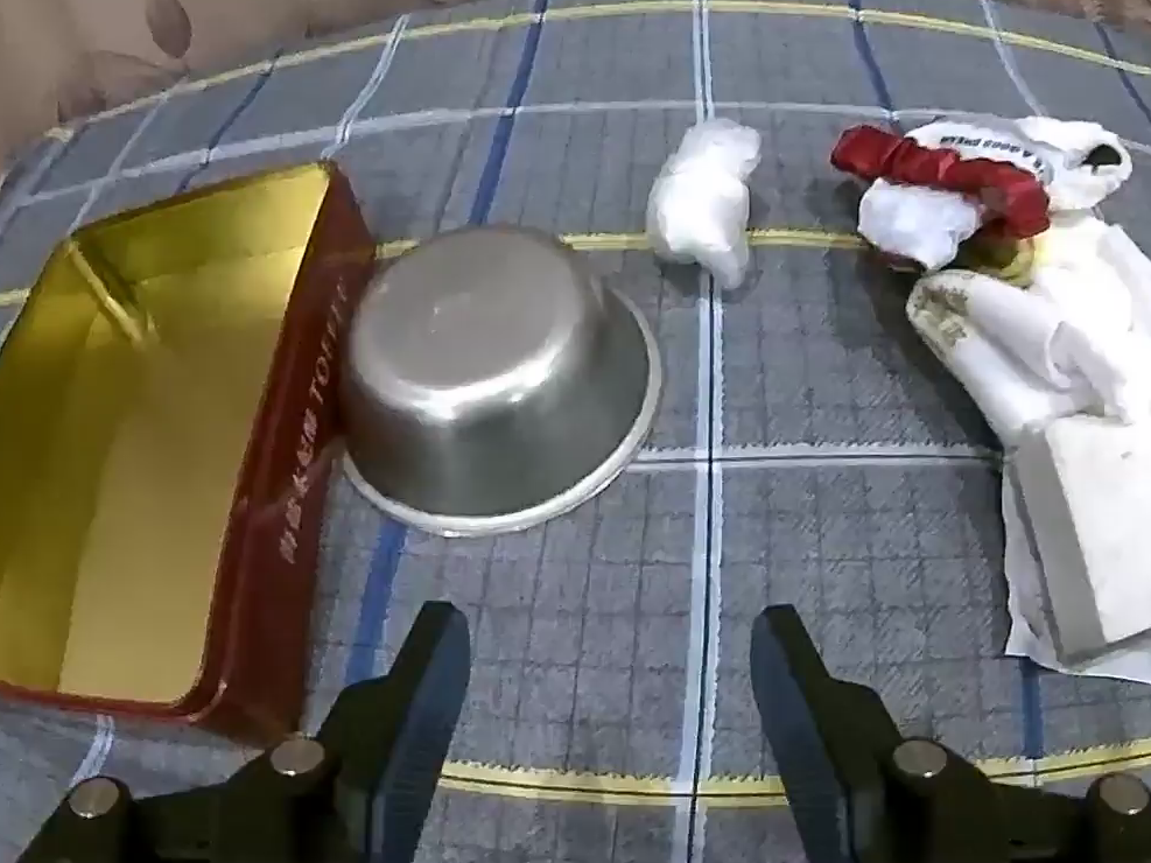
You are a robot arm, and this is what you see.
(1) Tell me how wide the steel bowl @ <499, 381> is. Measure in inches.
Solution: 4.5 inches
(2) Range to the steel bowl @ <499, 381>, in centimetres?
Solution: 21.9 centimetres
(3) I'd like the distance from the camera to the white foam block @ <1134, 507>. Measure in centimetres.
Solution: 16.8 centimetres
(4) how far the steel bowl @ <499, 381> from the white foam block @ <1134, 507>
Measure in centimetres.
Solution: 19.9 centimetres
